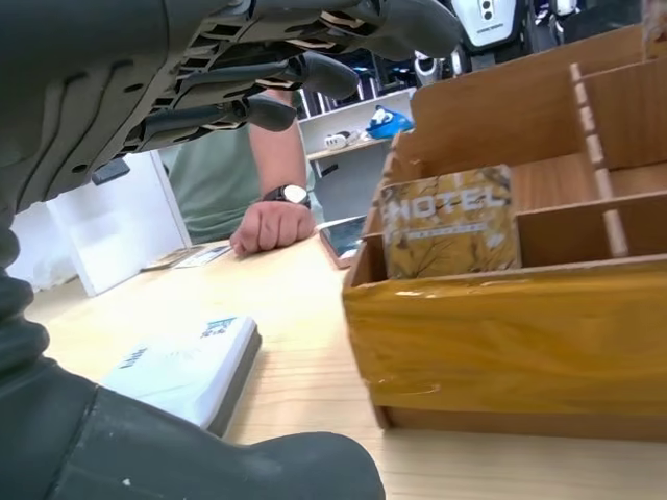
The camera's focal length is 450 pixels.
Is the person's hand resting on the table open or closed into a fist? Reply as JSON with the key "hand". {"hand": "closed into a fist"}
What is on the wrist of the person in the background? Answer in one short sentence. It is a watch with a dark strap.
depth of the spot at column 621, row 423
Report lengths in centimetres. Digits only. 15.1
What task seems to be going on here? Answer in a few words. Sorting items into a divided box
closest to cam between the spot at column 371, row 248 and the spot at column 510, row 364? spot at column 510, row 364
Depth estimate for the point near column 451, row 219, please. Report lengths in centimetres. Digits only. 17.6
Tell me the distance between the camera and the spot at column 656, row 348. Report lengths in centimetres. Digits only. 13.5
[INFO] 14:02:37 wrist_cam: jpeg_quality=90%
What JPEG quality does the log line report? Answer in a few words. 90%
